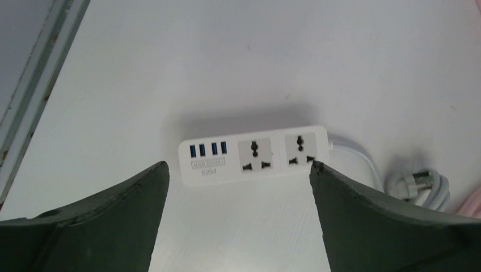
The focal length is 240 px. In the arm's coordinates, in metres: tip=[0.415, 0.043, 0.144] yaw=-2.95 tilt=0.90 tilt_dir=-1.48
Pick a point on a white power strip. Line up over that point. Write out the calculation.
White power strip: at (249, 156)
Going straight down, the gripper lands at: (228, 155)
Gap right in the image ≈ 0.022 m
Gap up in the image ≈ -0.001 m
Image right, in the arm's axes = (cos(yaw), sin(yaw)) = (cos(-2.95), sin(-2.95)) = (-0.982, -0.190)
Image up, in the arm's axes = (-sin(yaw), cos(yaw)) = (0.190, -0.982)
Move = gap right * image right + gap up * image up = 0.022 * (-0.982, -0.190) + (-0.001) * (0.190, -0.982) = (-0.022, -0.003) m
Goal = tip + move = (0.415, 0.043) + (-0.022, -0.003) = (0.393, 0.040) m
Distance to move = sqrt((-0.022)^2 + (-0.003)^2) = 0.022 m
Lined up before moving (within 0.02 m)? 0.022 >= 0.02, so no
